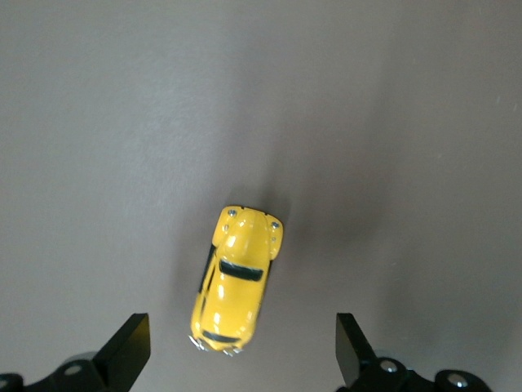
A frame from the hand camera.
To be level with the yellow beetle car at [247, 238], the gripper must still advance 2 inches.
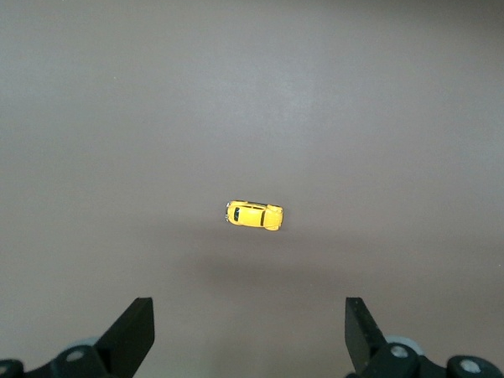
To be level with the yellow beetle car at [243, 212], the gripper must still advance 17 inches.
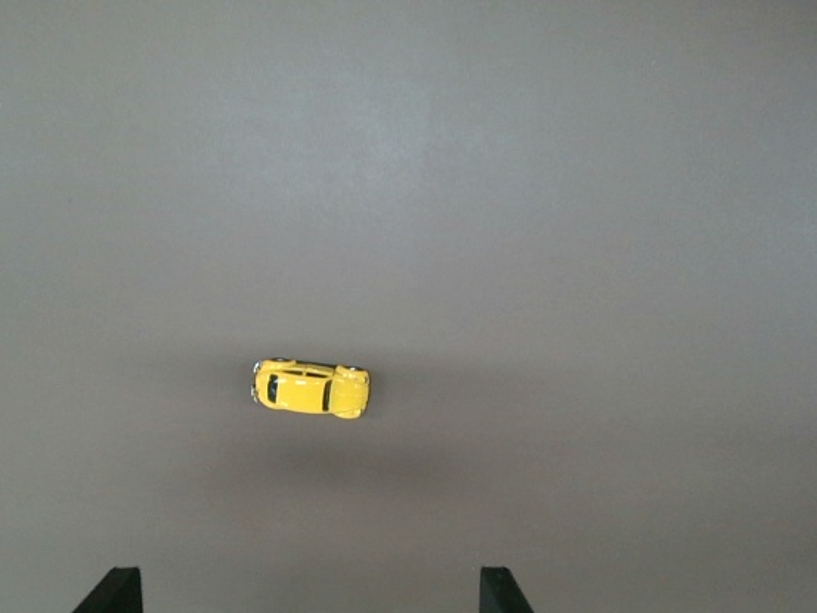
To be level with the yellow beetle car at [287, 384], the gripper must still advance 14 inches.
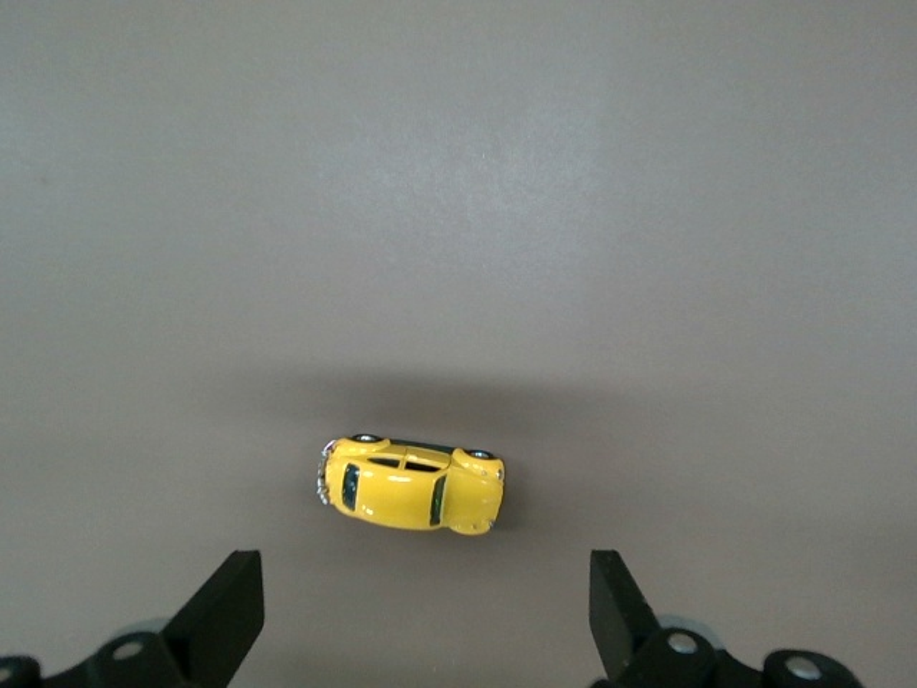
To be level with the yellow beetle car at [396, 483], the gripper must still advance 5 inches.
